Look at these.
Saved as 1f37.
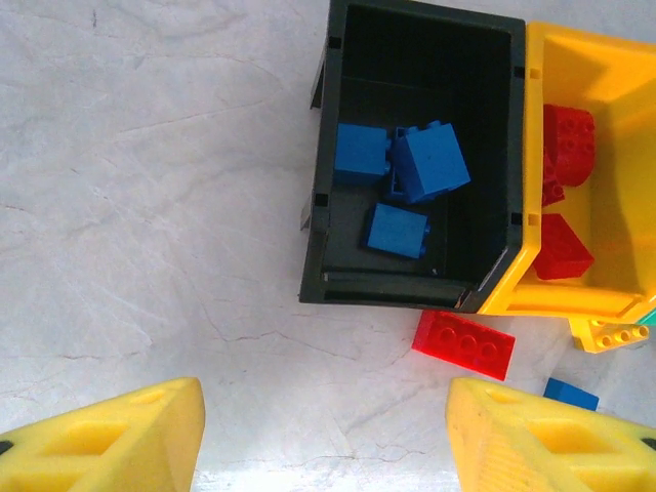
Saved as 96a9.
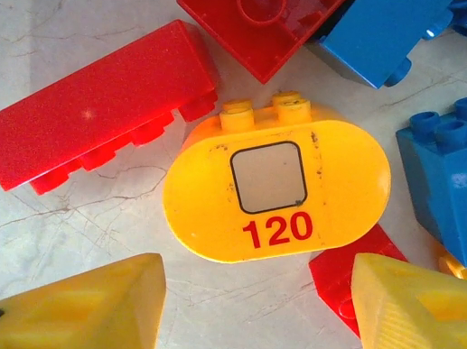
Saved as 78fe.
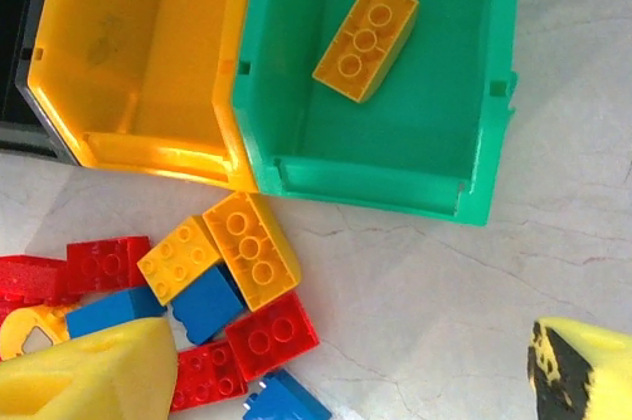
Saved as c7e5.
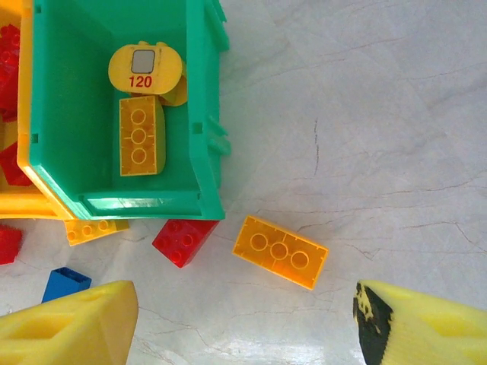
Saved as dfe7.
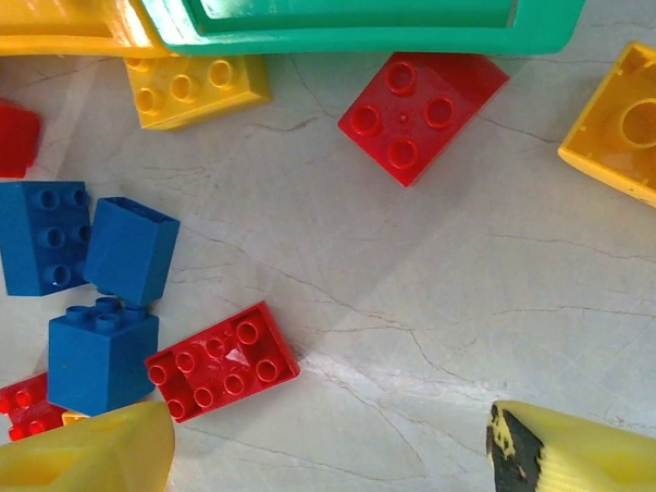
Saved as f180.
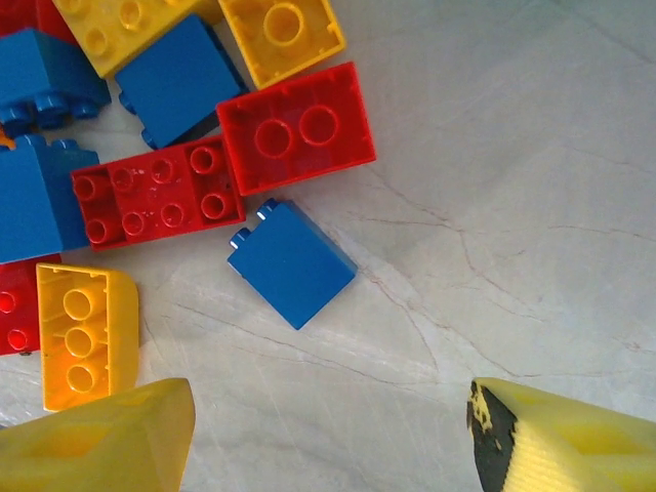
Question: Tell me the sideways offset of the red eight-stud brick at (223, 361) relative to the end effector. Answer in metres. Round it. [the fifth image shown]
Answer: 0.04 m left

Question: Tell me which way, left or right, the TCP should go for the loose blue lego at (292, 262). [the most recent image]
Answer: left

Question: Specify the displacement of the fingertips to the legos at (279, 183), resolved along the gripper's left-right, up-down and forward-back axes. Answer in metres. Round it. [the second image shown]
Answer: 0.01 m right, 0.02 m up, 0.01 m forward

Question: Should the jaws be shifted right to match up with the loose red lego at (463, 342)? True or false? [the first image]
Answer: true

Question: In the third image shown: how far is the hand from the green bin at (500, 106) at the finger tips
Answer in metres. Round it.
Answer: ~0.13 m

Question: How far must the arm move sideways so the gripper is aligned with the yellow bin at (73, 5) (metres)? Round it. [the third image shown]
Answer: 0.15 m left

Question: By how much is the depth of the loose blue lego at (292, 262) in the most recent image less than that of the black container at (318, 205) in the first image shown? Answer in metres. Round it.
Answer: 0.06 m

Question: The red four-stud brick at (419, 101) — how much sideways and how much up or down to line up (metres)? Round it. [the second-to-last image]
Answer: 0.03 m right, 0.06 m up

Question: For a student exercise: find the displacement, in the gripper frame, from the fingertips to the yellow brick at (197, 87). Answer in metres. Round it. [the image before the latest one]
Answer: 0.05 m left, 0.06 m up, 0.09 m forward

